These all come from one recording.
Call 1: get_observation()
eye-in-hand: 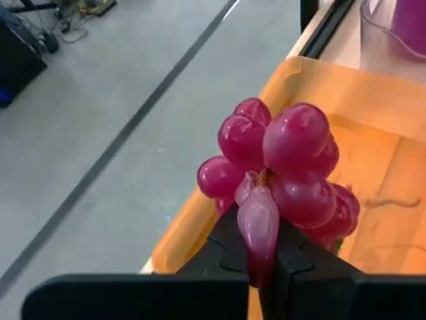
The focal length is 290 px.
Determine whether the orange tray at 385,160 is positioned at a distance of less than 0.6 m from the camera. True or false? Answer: true
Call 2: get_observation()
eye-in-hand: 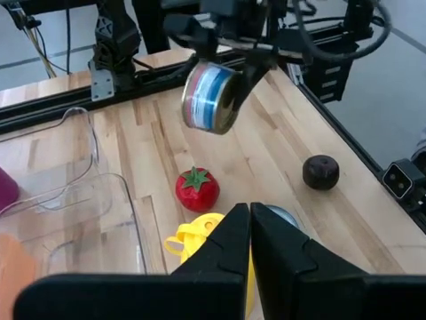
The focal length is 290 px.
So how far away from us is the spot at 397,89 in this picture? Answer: approx. 1.793 m
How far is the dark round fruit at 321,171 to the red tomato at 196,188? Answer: approx. 0.190 m
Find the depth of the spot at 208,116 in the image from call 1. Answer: approx. 1.520 m
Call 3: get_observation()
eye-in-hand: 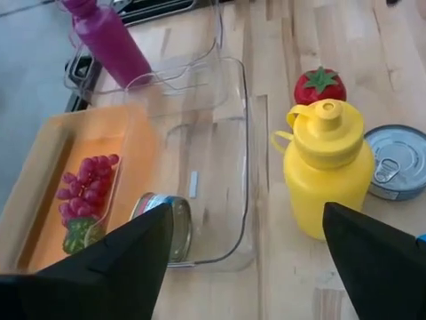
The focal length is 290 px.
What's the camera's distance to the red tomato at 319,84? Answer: approx. 0.359 m
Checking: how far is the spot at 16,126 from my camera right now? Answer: approx. 2.192 m
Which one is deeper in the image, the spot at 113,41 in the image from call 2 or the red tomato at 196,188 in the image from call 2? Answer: the spot at 113,41 in the image from call 2
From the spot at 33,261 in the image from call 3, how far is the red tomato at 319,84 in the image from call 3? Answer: approx. 0.475 m
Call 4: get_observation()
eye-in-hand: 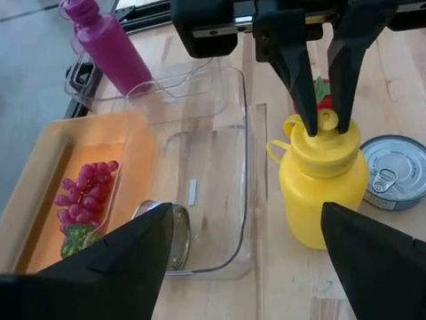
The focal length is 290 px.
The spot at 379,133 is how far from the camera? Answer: approx. 0.374 m
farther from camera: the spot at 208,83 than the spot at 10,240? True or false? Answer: true
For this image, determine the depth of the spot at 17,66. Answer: approx. 2.716 m
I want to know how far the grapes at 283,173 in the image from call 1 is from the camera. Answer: approx. 0.103 m
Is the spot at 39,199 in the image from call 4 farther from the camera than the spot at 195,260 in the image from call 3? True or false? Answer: true
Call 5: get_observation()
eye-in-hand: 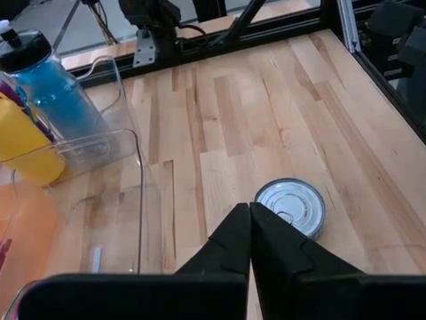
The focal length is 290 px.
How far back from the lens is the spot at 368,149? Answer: approx. 0.400 m
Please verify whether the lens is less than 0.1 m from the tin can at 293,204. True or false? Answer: false
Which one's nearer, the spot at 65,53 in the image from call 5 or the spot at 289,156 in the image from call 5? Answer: the spot at 289,156 in the image from call 5
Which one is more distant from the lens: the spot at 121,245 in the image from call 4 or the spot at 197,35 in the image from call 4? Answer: the spot at 197,35 in the image from call 4
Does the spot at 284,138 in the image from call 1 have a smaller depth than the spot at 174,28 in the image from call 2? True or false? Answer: true
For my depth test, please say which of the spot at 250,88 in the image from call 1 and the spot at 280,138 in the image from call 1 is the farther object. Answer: the spot at 250,88 in the image from call 1
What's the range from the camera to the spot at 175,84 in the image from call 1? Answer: approx. 1.725 m
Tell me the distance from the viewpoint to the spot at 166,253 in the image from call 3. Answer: approx. 0.098 m
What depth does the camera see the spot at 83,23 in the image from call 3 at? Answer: approx. 0.454 m
